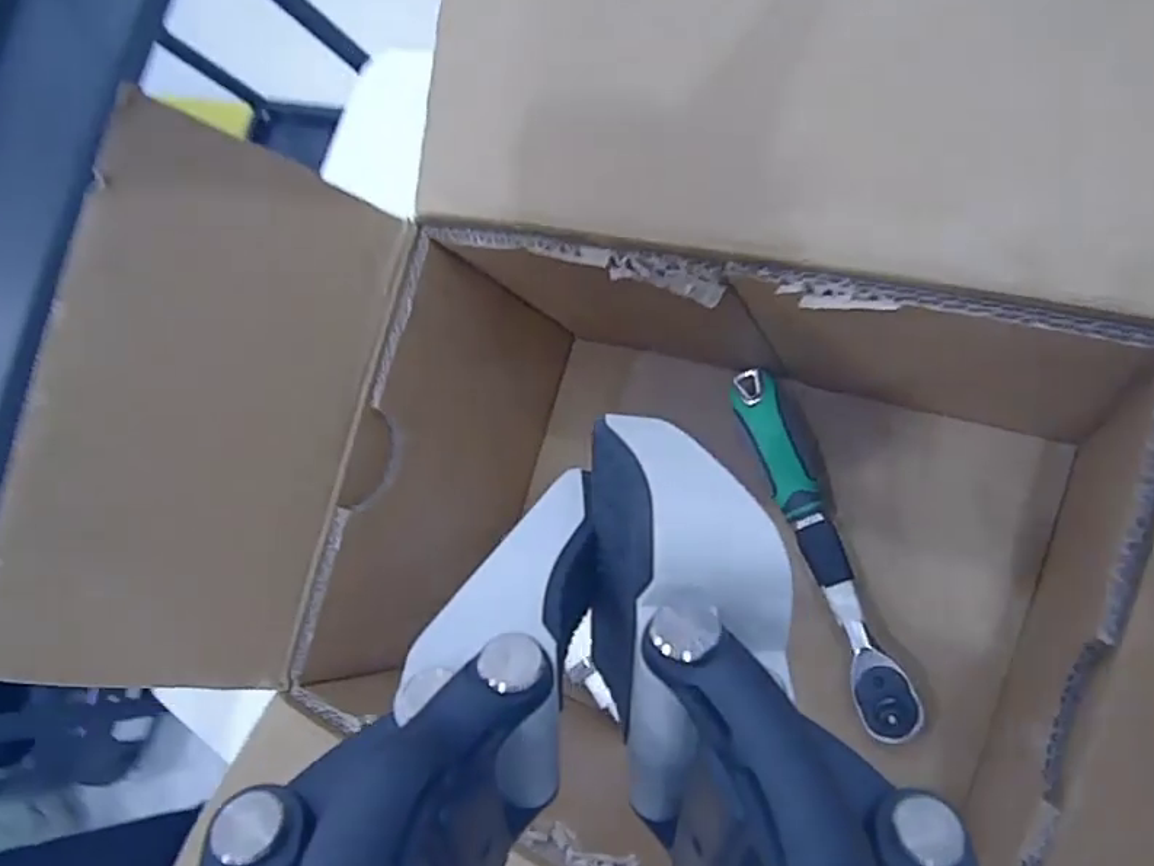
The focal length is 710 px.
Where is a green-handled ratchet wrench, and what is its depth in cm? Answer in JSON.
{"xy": [889, 709], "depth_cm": 32.4}
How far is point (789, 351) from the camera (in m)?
0.333
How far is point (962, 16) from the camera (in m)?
0.210
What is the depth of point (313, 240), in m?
0.296
